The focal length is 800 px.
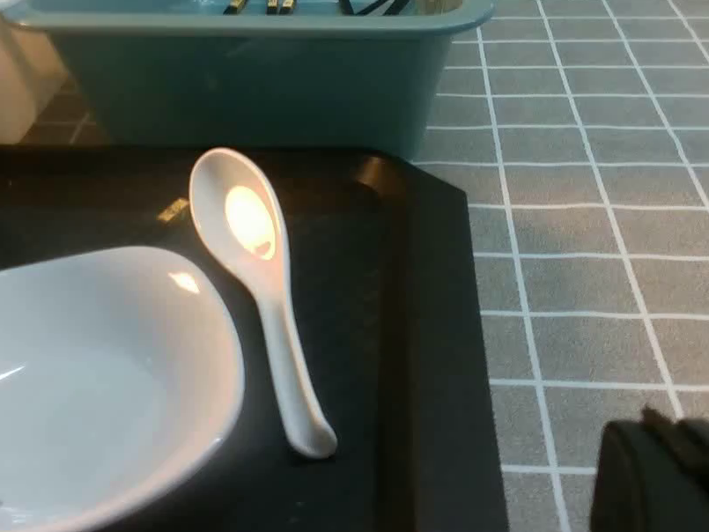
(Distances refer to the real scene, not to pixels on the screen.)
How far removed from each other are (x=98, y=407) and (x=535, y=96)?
347 mm

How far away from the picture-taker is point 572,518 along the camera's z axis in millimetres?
273

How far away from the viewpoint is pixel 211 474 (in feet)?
0.921

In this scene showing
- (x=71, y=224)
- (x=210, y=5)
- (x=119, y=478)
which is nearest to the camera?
(x=119, y=478)

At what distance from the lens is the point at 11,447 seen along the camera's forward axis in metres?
0.277

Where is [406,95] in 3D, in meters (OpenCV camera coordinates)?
(0.027, -0.089, 0.417)

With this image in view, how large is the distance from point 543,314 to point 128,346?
178 millimetres

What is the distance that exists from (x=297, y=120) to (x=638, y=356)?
0.215 meters

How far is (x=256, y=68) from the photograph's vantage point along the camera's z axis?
396mm

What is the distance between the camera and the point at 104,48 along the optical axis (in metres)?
0.384

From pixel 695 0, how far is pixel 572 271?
0.396m

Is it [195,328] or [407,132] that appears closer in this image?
[195,328]

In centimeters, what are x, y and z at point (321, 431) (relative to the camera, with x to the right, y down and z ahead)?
(-1.2, 5.9, 28.4)

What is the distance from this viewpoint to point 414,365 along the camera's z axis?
28.6 centimetres

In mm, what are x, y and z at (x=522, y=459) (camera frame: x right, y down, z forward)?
(62, 71, 293)

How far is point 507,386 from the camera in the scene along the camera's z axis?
32.1cm

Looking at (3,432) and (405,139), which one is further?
(405,139)

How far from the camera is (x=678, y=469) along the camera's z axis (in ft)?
0.309

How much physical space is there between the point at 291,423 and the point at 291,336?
0.040 m

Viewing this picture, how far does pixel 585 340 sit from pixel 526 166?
14.0 cm

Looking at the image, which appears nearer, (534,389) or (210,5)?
(534,389)

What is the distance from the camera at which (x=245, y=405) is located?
0.305 metres

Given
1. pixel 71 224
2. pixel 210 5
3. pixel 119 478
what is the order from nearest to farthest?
pixel 119 478 < pixel 71 224 < pixel 210 5
